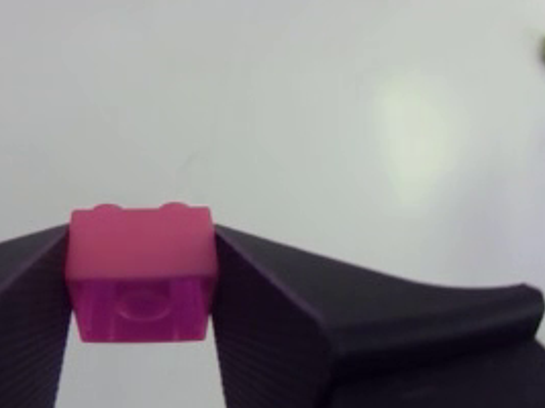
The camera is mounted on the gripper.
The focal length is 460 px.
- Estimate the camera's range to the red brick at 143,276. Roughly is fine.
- 9 cm.
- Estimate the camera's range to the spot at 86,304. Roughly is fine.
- 10 cm.
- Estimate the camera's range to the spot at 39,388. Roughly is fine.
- 7 cm.
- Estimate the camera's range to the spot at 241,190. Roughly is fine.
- 28 cm.
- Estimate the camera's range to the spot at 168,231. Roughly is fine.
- 10 cm.
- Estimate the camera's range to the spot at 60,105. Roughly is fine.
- 25 cm.
